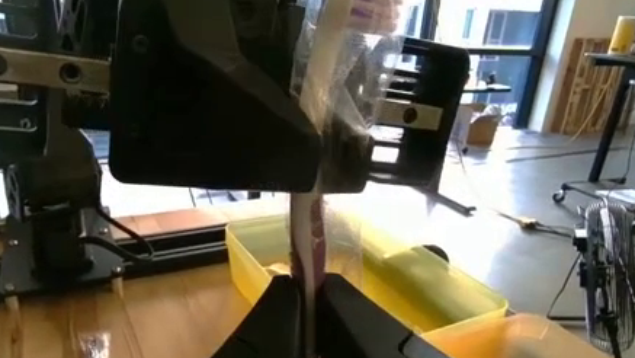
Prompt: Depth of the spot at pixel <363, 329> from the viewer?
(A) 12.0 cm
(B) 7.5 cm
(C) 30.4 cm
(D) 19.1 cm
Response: B

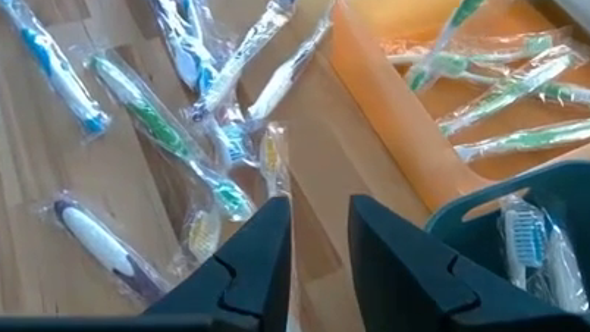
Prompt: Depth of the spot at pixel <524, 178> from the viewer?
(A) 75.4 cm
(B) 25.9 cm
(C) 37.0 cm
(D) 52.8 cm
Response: B

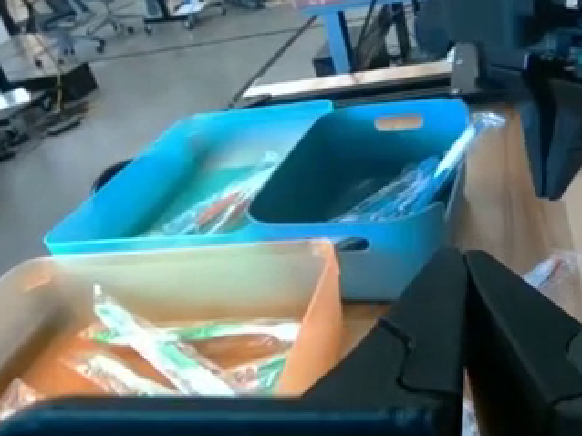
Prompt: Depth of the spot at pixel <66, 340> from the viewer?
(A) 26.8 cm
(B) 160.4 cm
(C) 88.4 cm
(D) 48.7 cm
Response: D

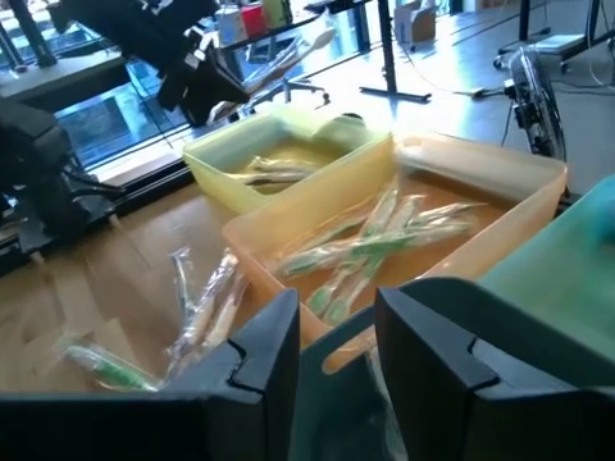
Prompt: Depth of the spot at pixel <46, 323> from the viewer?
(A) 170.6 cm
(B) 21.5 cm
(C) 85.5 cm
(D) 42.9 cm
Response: D

